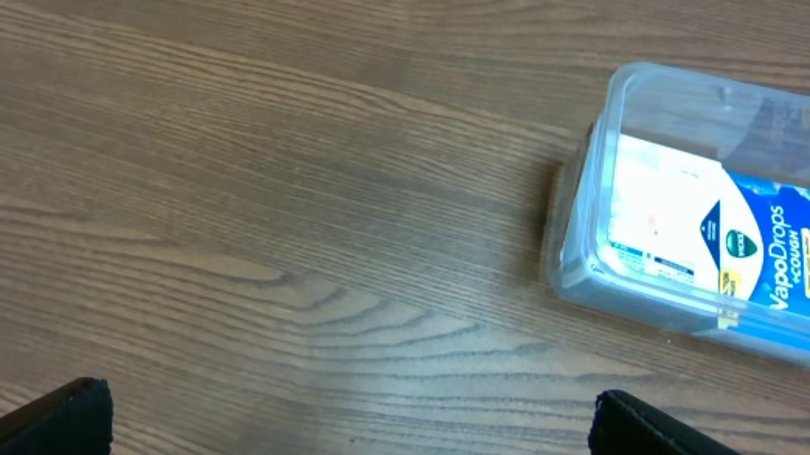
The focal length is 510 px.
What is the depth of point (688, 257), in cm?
30.6
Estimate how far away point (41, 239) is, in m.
0.353
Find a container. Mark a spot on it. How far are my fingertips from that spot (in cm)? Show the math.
Where the fingertips would meet: pixel (344, 408), depth ≈ 9.5 cm
Container: pixel (694, 238), depth ≈ 31.2 cm
Forward = object depth − fingertip depth = 31.2 − 9.5 = 21.7 cm
Right of the fingertips ≈ 21.6 cm
Down from the fingertips ≈ -2.9 cm
Straight-line distance = √(forward² + right² + down²) = √(21.7² + 21.6² + (-2.9)²) = 30.8 cm
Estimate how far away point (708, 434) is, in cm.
31.5
